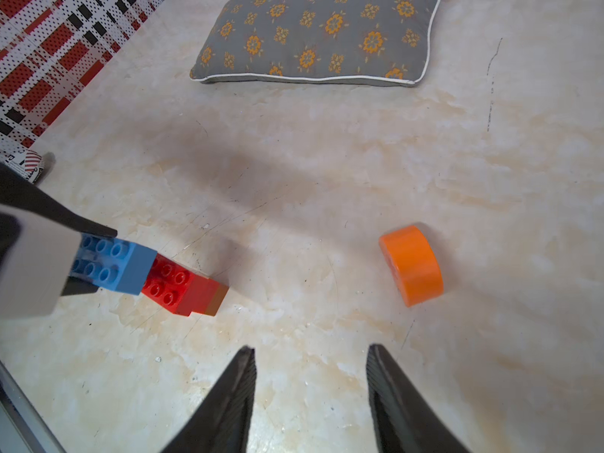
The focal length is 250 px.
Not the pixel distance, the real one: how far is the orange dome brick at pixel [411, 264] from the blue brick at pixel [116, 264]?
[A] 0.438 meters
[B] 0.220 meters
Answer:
B
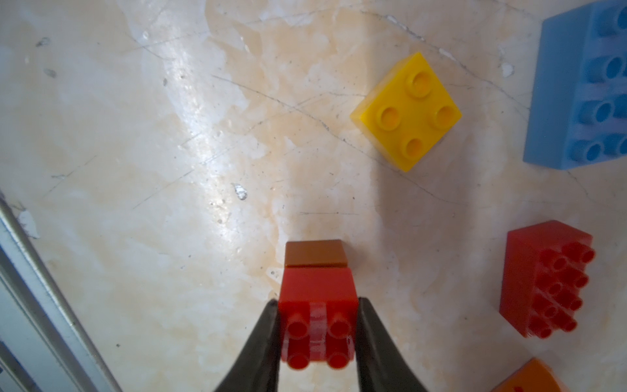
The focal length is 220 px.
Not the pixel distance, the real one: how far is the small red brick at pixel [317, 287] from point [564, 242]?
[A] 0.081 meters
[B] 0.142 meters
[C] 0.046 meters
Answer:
B
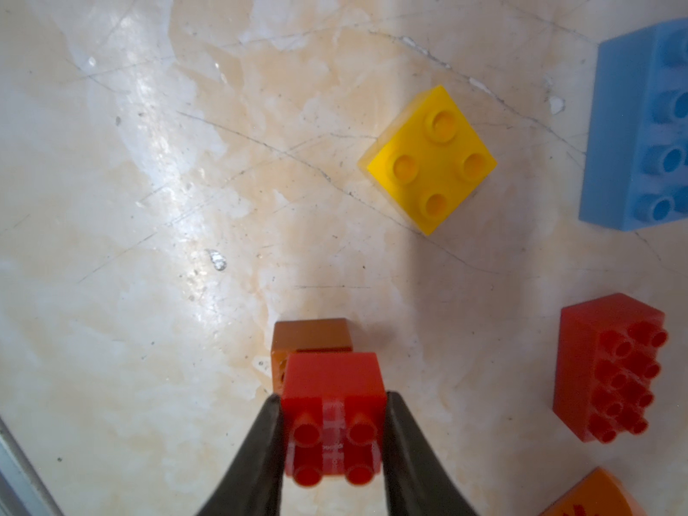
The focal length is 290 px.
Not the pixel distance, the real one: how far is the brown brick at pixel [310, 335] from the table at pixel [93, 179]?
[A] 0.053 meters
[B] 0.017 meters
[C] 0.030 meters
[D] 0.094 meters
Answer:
D
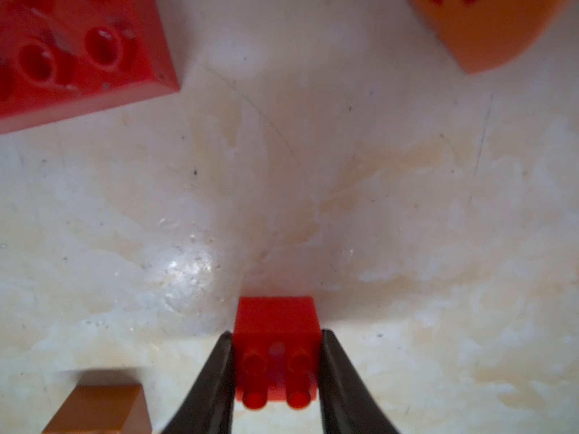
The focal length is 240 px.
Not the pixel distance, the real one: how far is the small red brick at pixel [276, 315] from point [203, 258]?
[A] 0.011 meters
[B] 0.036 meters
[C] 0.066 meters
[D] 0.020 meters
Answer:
B
